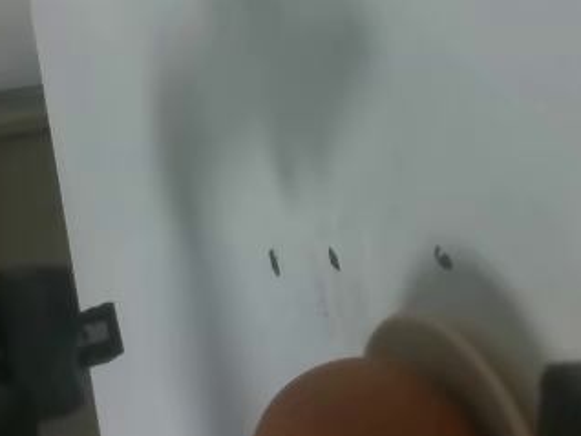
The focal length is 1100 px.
Need to know how much deeper the point at (223, 358) is than the point at (371, 75). 18.8 cm
Can you tell how far the point at (360, 126) is from the camera? 43.5 cm
From the point at (534, 30), how far is the point at (307, 238)? 18.6 cm
Pick the farther one: the point at (534, 30) or the point at (265, 48). the point at (265, 48)
